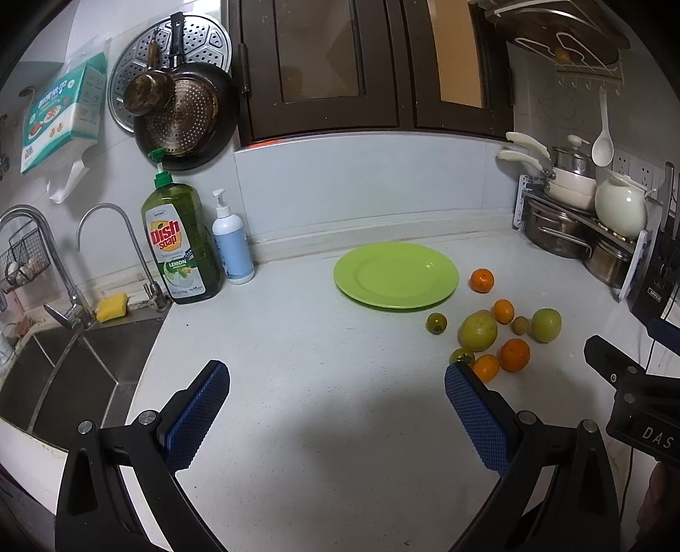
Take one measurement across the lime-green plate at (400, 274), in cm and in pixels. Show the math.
Real size ≈ 21.8 cm
Edges: (333, 275), (458, 275)
Apparent size = 458 − 333 = 125 px
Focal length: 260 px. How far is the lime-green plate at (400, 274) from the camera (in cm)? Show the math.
Depth = focal length × real size / apparent size = 260 × 21.8 / 125 = 45.3 cm
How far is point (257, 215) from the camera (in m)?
0.517
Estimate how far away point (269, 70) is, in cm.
40.1
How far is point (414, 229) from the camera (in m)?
0.588
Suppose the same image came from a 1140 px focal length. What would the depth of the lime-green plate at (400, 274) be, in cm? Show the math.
Depth = focal length × real size / apparent size = 1140 × 21.8 / 125 = 198.8 cm
